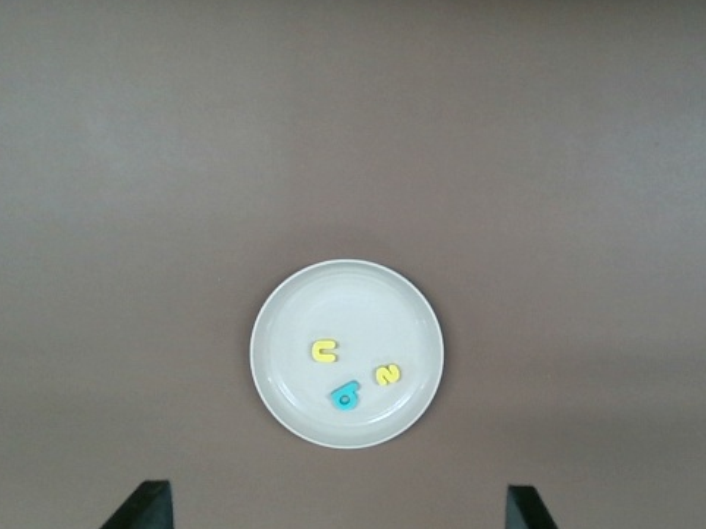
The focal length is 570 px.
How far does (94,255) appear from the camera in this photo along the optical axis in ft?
1.995

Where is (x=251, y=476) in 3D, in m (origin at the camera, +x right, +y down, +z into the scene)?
(-0.111, 0.233, 0.615)

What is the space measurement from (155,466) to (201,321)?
17.1cm

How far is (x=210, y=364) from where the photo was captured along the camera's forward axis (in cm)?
61.0

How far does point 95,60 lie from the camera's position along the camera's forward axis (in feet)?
1.948

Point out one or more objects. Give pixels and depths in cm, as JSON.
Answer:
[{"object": "beige plate", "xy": [380, 305], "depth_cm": 59.2}]

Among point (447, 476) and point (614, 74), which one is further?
point (447, 476)

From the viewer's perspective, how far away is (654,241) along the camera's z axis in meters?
0.574

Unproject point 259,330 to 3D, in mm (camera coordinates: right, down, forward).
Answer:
(-95, 68, 586)

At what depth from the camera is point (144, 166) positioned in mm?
598

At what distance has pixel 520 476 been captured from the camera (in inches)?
23.52

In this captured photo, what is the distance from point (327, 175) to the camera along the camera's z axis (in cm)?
58.9

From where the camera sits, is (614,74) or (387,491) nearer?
(614,74)

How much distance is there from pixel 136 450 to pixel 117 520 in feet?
1.795

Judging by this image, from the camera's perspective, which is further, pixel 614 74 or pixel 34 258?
pixel 34 258

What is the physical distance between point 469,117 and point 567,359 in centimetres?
27.3

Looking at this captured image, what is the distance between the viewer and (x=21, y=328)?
618mm

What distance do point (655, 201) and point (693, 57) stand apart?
0.147 meters
